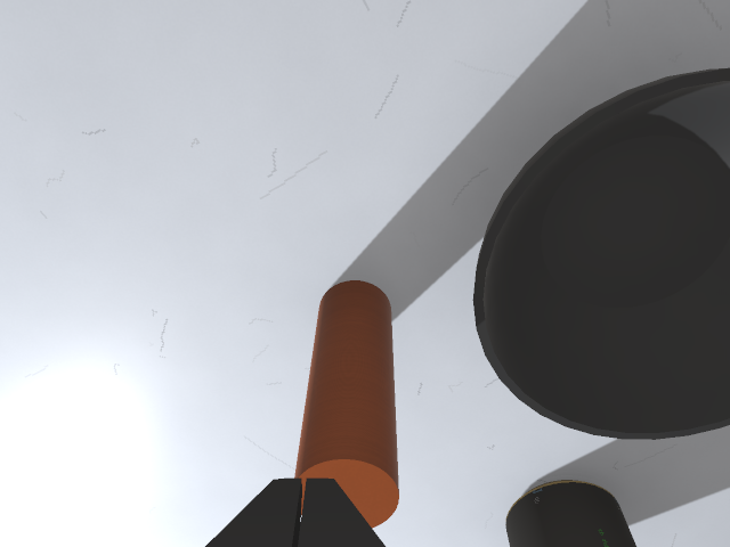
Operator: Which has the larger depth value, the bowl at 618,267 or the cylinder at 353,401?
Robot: It would be the bowl.
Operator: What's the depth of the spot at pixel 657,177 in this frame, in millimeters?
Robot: About 204 mm.
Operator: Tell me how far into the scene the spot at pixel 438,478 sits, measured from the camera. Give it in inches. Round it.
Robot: The camera is 11 in from the spot at pixel 438,478.
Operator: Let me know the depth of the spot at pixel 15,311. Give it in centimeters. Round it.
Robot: Somewhere near 24 cm.
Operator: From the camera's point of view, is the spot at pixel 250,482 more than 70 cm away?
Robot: no
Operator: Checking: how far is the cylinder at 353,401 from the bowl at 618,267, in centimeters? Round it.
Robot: ~11 cm
